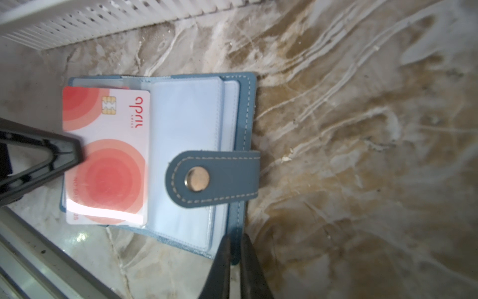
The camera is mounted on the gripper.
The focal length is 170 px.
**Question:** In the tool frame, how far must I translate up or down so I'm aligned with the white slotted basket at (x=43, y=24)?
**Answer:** 10.8 centimetres up.

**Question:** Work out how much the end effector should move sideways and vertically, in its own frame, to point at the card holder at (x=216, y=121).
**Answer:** 0.9 centimetres left, 5.7 centimetres up.

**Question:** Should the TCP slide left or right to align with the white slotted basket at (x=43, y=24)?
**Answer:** Left.

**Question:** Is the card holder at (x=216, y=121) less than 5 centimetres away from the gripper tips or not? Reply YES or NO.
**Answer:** NO.

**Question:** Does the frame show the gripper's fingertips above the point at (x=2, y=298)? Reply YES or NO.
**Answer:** YES.

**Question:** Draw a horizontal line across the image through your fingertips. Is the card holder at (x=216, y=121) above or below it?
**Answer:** Above.

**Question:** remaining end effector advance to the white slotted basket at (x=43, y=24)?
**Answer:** About 8.1 centimetres.

